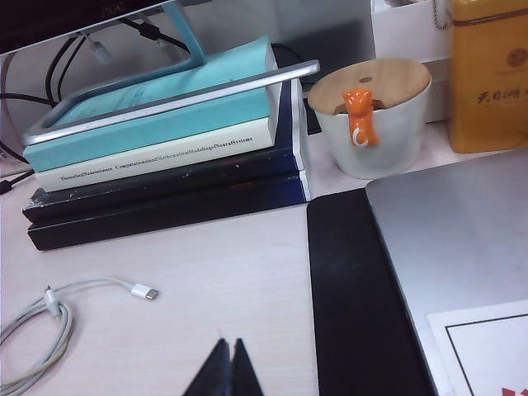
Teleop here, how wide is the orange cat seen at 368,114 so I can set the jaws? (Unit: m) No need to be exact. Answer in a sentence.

The orange cat seen at 368,114 has a width of 0.02 m.

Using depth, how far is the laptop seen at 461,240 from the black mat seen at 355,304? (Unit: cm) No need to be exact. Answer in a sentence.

In the real scene, the laptop seen at 461,240 and the black mat seen at 355,304 are separated by 8 cm, point to point.

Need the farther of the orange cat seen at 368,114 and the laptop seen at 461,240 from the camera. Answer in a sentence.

Between the laptop seen at 461,240 and the orange cat seen at 368,114, the one that lies farther from the camera is the orange cat.

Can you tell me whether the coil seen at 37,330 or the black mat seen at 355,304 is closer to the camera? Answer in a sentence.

Of the coil seen at 37,330 and the black mat seen at 355,304, the shallower in depth is the black mat.

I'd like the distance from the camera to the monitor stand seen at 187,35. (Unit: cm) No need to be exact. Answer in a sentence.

From the lens, the monitor stand seen at 187,35 is about 42 cm away.

